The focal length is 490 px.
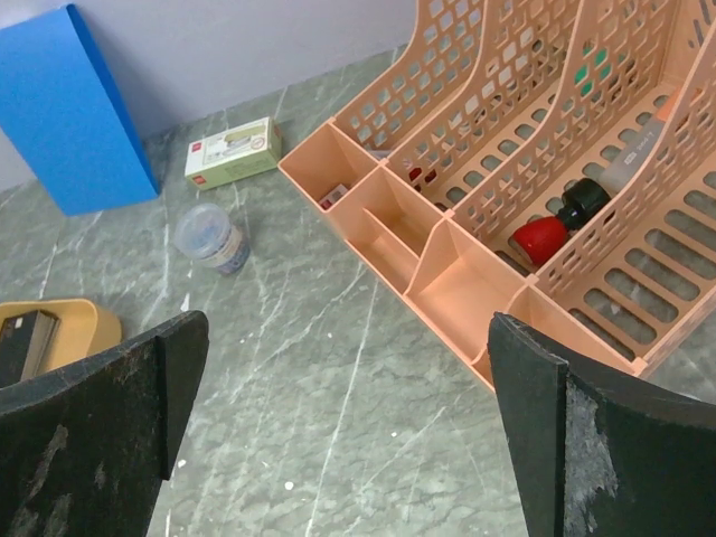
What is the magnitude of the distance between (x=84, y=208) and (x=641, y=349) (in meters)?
0.665

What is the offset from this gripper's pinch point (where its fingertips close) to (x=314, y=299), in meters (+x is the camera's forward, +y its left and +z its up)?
(0.326, 0.039, -0.012)

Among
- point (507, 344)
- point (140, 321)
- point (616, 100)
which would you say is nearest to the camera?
point (507, 344)

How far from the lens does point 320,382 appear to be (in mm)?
434

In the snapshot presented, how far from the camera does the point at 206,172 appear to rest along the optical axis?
0.569m

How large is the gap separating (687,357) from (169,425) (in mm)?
362

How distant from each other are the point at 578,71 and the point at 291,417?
36.5cm

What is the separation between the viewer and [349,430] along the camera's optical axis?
1.331 feet

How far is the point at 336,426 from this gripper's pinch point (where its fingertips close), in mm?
286

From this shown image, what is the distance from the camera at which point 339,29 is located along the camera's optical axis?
57.6 cm

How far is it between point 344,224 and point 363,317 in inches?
3.47

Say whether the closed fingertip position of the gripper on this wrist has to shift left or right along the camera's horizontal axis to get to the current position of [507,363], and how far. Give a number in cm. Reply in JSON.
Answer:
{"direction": "right", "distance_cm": 4.3}

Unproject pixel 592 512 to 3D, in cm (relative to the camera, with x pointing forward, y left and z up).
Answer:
(8.1, -4.0, -4.1)

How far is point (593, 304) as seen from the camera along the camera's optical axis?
0.381 meters

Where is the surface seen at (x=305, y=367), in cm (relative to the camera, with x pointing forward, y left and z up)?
(44.5, 4.8, -9.0)

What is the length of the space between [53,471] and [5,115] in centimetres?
67.1

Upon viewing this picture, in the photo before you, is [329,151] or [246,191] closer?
[329,151]

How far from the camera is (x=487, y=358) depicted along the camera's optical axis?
1.157 ft

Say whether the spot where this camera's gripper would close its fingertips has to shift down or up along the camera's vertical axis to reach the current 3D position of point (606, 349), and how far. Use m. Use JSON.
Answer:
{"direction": "down", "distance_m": 0.030}

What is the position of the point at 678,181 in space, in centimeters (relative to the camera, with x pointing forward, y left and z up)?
(38.8, -26.1, 7.1)

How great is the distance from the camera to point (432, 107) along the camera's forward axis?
521 millimetres

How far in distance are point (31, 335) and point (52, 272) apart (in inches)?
4.56

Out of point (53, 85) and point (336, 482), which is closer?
point (336, 482)

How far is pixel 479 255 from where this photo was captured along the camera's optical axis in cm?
35.6

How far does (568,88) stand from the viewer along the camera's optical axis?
1.181 feet

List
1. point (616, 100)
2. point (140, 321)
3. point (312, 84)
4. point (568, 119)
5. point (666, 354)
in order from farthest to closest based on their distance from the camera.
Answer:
point (312, 84)
point (140, 321)
point (616, 100)
point (568, 119)
point (666, 354)
